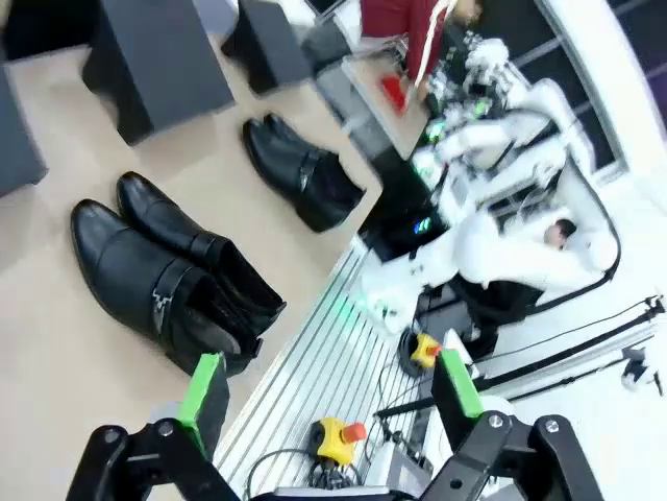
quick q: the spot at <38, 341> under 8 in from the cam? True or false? False.
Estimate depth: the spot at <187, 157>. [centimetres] 56.7 cm.
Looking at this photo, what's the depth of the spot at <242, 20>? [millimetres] 704 mm.
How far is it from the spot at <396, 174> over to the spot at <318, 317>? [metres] 1.221 m.
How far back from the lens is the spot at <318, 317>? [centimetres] 88.0 cm.
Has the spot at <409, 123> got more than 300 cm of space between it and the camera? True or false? False.
